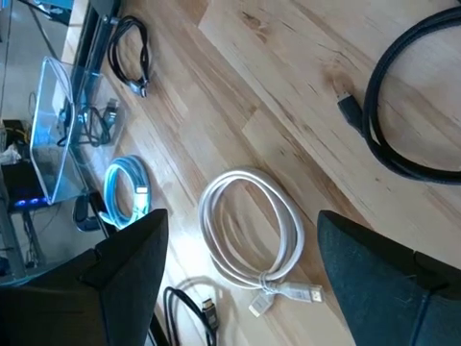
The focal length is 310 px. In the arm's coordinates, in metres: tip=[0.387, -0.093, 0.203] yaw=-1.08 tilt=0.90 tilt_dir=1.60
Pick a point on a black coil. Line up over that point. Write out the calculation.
Black coil: pixel (448, 107)
Spot straight below the gripper: (422, 201)
Error right in the picture ~ 0.018 m
Error up in the picture ~ 0.069 m
Picture right, in the arm's axes = (cos(yaw), sin(yaw)) = (cos(-1.08), sin(-1.08)) = (0.471, -0.882)
Picture up, in the arm's axes = (-sin(yaw), cos(yaw)) = (0.882, 0.471)
Move = error right * picture right + error up * picture up = 0.018 * (0.471, -0.882) + 0.069 * (0.882, 0.471) = (0.069, 0.017) m
Target = tip + move = (0.387, -0.093) + (0.069, 0.017) = (0.456, -0.076) m
Length of the move = sqrt(0.069**2 + 0.017**2) = 0.071 m
Lined up before moving (within 0.02 m)? 0.071 >= 0.02, so no
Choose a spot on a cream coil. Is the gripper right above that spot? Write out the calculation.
Cream coil: pixel (251, 231)
Spot straight below the gripper: (422, 201)
Error right in the picture ~ -0.175 m
Error up in the picture ~ -0.044 m
Picture right, in the arm's axes = (cos(yaw), sin(yaw)) = (cos(-1.08), sin(-1.08)) = (0.471, -0.882)
Picture up, in the arm's axes = (-sin(yaw), cos(yaw)) = (0.882, 0.471)
Move = error right * picture right + error up * picture up = -0.175 * (0.471, -0.882) + (-0.044) * (0.882, 0.471) = (-0.121, 0.134) m
Target = tip + move = (0.387, -0.093) + (-0.121, 0.134) = (0.266, 0.041) m
Length of the move = sqrt((-0.121)**2 + 0.134**2) = 0.181 m
Lined up (within 0.02 m)? 0.181 >= 0.02, so no
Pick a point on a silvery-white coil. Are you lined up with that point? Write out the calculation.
Silvery-white coil: pixel (286, 229)
Spot straight below the gripper: (422, 201)
Error right in the picture ~ -0.112 m
Error up in the picture ~ -0.032 m
Picture right, in the arm's axes = (cos(yaw), sin(yaw)) = (cos(-1.08), sin(-1.08)) = (0.471, -0.882)
Picture up, in the arm's axes = (-sin(yaw), cos(yaw)) = (0.882, 0.471)
Move = error right * picture right + error up * picture up = -0.112 * (0.471, -0.882) + (-0.032) * (0.882, 0.471) = (-0.081, 0.084) m
Target = tip + move = (0.387, -0.093) + (-0.081, 0.084) = (0.306, -0.009) m
Length of the move = sqrt((-0.081)**2 + 0.084**2) = 0.117 m
Lined up (within 0.02 m)? 0.117 >= 0.02, so no
